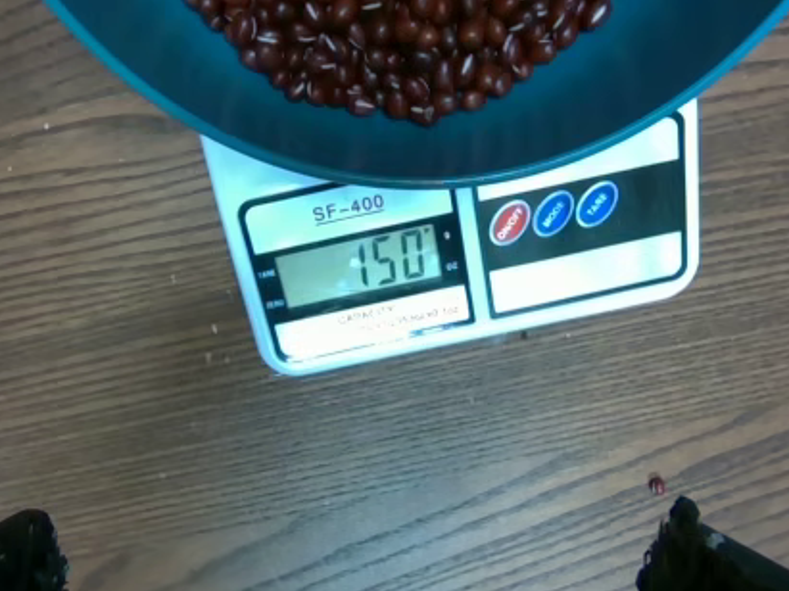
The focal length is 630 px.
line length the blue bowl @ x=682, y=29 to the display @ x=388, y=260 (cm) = 10
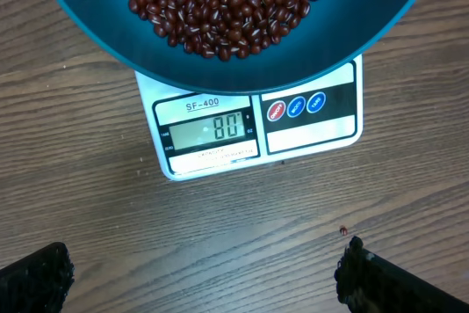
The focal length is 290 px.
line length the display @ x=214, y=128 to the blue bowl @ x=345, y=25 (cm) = 10
